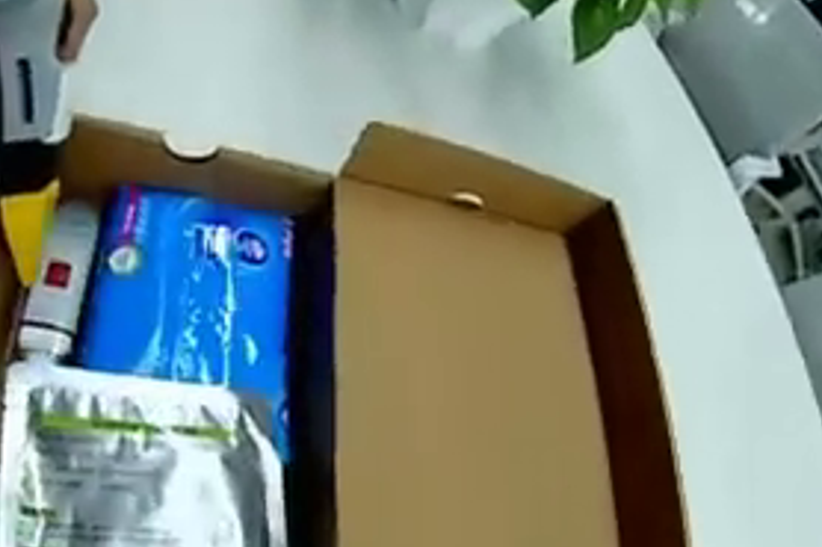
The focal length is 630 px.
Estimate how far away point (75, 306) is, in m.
0.290
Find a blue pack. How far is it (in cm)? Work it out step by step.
Pixel: (190, 297)
Edges: (90, 294), (284, 336)
Size in pixels = √((284 − 90)² + (336 − 294)²) = 198 px
Real size ≈ 9.6 cm
Distance = focal length × real size ÷ size in pixels = 630 × 9.6 ÷ 198 = 30.5 cm
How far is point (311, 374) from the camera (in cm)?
28.8
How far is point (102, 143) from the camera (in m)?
0.281
